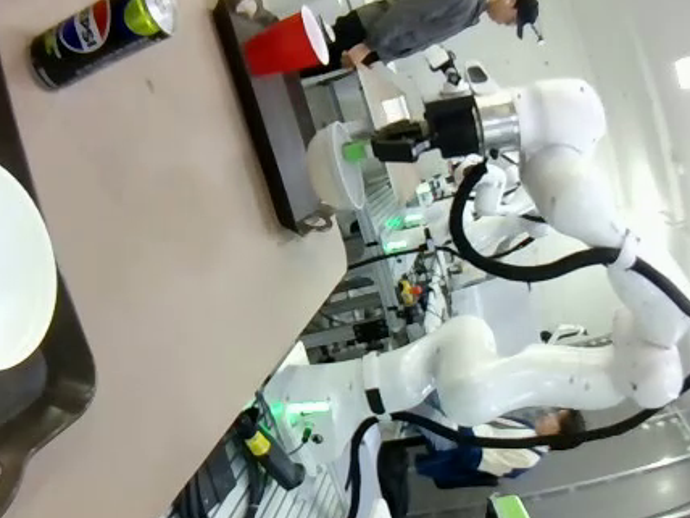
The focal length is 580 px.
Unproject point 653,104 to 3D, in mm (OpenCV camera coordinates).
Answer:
(2251, -1148, 3765)

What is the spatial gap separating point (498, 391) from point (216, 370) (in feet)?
1.767

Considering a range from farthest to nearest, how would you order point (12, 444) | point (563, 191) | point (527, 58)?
point (527, 58) → point (563, 191) → point (12, 444)

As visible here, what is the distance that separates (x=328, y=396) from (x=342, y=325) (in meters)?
2.442

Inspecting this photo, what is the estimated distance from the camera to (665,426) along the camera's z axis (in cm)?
433.7

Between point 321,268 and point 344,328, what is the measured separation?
252.3 cm

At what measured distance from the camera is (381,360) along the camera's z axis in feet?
3.642

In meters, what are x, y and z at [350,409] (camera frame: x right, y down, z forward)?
(0.013, 0.288, 1.104)

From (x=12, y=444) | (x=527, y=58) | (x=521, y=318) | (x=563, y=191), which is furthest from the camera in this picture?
(x=527, y=58)

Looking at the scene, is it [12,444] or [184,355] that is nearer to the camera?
[12,444]

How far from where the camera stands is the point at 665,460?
13.512 ft

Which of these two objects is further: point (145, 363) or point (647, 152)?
point (647, 152)

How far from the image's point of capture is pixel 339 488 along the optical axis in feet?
4.246

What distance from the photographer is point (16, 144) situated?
33.6 cm

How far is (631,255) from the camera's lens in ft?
2.281

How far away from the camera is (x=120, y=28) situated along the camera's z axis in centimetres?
37.7

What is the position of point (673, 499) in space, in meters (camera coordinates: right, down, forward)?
(2.635, 1.810, 3.841)

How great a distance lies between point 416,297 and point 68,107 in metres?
3.096

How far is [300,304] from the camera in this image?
2.956 ft

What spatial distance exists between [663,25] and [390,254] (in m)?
2.423

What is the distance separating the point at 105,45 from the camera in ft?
1.265

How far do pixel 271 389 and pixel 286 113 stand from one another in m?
0.521

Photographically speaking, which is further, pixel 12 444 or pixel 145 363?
pixel 145 363
